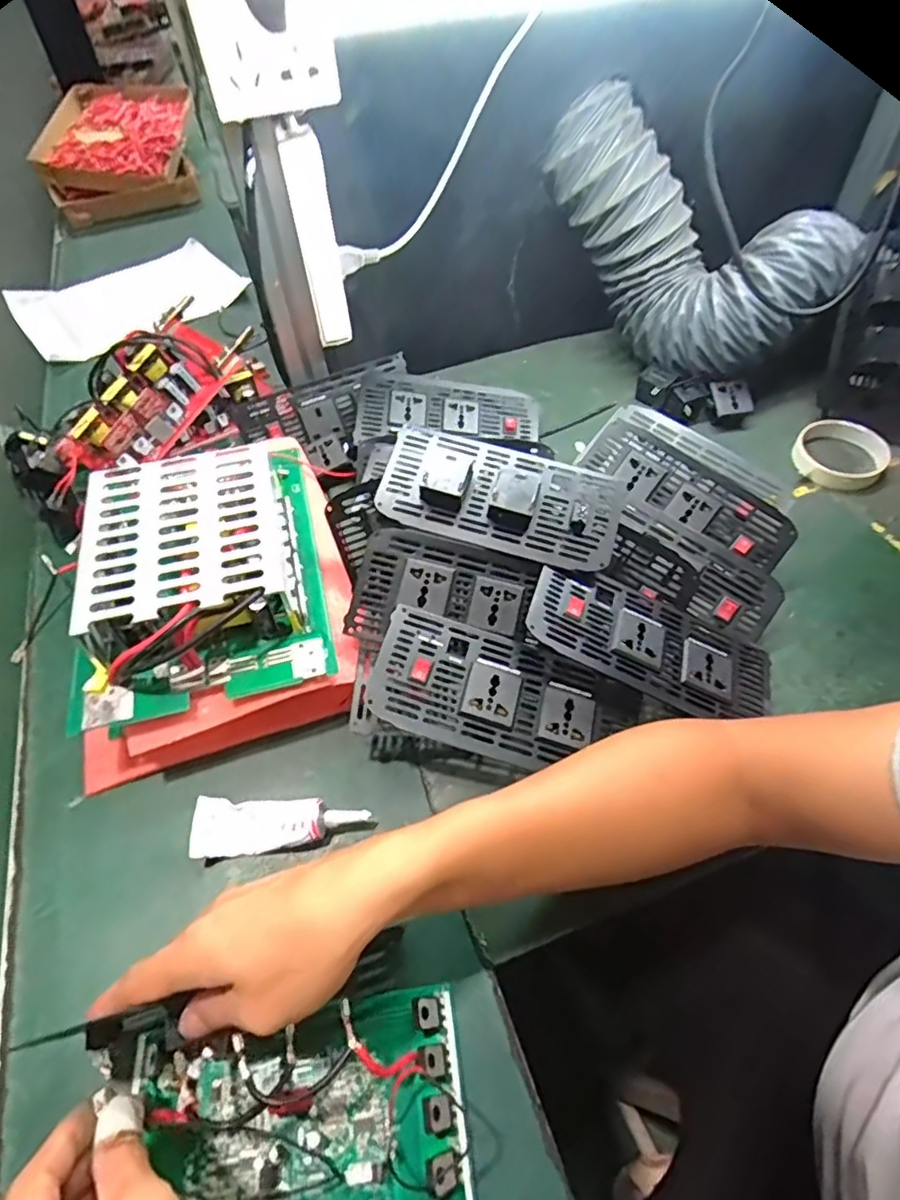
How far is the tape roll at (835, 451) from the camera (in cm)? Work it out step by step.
Edges: (790, 456), (892, 456)
Real size ≈ 10.3 cm
Size in pixels = 892 − 790 = 102 px
Focal length ≈ 600 px
Depth = focal length × real size / size in pixels = 600 × 10.3 / 102 = 60.6 cm
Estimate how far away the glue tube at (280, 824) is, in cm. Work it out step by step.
Edges: (191, 822), (375, 822)
Real size ≈ 12.7 cm
Size in pixels = 375 − 191 = 184 px
Depth = focal length × real size / size in pixels = 600 × 12.7 / 184 = 41.4 cm
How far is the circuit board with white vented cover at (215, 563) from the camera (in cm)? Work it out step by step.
Edges: (185, 456), (183, 712)
Real size ≈ 19.8 cm
Size in pixels = √((185 − 183)² + (712 − 456)²) = 256 px
Depth = focal length × real size / size in pixels = 600 × 19.8 / 256 = 46.4 cm
